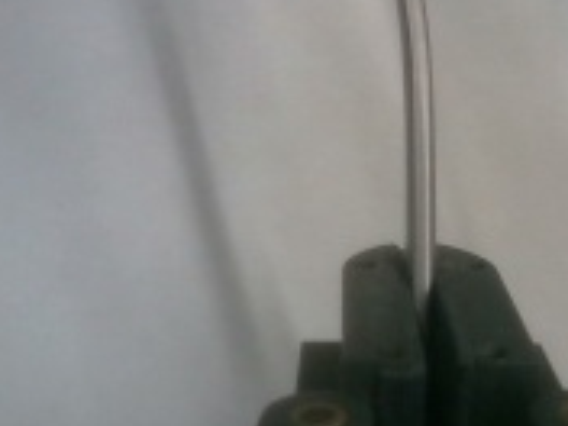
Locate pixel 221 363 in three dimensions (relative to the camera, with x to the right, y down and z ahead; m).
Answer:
(-0.011, 0.028, 0.132)

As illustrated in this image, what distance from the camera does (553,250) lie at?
0.158 m

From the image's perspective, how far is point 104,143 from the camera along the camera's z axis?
14.4 centimetres

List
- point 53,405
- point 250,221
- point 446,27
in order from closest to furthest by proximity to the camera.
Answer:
1. point 53,405
2. point 250,221
3. point 446,27

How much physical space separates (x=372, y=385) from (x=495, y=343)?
1.4cm

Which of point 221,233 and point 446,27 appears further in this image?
point 446,27

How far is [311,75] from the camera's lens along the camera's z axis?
0.527 ft

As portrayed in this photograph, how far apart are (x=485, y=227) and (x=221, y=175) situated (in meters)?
0.060

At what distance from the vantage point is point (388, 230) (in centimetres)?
15.0

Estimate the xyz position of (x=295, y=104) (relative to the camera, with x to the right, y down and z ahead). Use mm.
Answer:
(3, -24, 157)

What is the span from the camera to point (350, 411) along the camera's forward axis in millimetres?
69

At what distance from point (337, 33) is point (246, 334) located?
0.246ft

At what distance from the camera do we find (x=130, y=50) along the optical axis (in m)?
0.153

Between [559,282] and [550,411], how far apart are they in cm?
9.5

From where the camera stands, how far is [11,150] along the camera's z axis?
13.9cm

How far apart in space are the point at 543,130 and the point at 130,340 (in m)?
0.110

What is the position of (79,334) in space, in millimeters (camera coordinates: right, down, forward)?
(-36, 22, 129)

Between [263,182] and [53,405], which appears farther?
[263,182]

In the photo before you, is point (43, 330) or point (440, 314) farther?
point (43, 330)

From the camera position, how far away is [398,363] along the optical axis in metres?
0.074

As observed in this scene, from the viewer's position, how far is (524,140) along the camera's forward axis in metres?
0.167

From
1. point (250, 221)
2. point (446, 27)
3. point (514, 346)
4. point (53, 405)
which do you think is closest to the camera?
point (514, 346)
